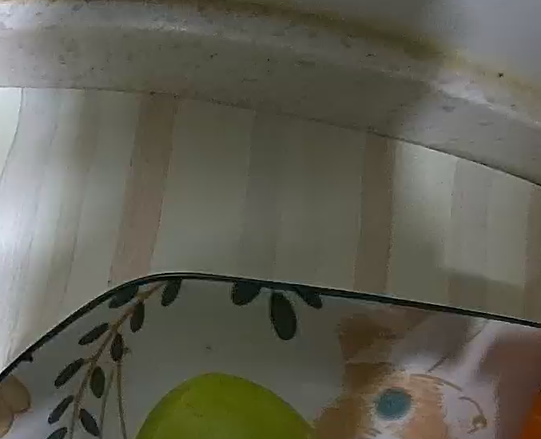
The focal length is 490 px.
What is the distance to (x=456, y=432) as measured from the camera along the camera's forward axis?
150mm

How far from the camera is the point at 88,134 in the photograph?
161 mm

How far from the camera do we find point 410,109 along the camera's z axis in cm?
16.3

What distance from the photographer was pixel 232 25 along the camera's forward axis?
13.7cm

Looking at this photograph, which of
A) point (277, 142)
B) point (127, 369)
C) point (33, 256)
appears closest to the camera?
point (127, 369)

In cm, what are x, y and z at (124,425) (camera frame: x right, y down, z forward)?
(-4.1, 5.7, 12.4)

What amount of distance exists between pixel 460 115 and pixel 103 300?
130 mm

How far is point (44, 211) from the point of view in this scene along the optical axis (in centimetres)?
15.1

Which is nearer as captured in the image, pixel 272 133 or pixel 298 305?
pixel 298 305

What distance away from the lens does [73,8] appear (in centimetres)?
13.0

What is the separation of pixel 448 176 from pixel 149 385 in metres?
0.135

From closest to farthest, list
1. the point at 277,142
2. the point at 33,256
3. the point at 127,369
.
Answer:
1. the point at 127,369
2. the point at 33,256
3. the point at 277,142

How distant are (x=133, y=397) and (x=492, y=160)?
15.9 centimetres

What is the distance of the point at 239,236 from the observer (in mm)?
162

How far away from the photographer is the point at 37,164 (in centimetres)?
15.5

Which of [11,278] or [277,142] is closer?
[11,278]

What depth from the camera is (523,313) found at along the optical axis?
179 millimetres

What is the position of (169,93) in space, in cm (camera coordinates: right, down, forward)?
(-3.5, -4.5, 16.7)

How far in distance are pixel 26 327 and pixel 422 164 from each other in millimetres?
153

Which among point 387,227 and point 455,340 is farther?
point 387,227

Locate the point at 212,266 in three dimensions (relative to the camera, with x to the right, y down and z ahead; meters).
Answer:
(-0.019, 0.015, 0.158)

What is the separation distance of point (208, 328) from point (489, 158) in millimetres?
131
